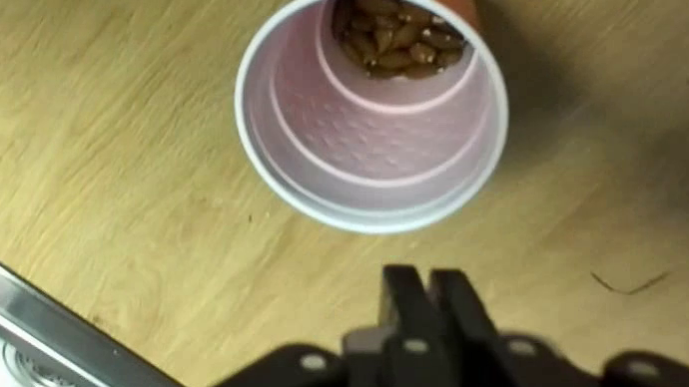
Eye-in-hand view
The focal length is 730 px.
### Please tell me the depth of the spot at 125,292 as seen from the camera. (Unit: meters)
It's roughly 0.496 meters from the lens.

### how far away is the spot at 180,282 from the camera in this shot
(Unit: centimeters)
Roughly 48.1 centimeters from the viewpoint.

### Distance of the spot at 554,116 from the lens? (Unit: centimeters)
That's 37.6 centimeters.

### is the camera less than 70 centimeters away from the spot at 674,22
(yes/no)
yes

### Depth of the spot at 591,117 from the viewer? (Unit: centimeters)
The camera is 37.4 centimeters from the spot at 591,117.

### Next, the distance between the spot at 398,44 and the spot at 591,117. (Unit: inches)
Approximately 4.0 inches.

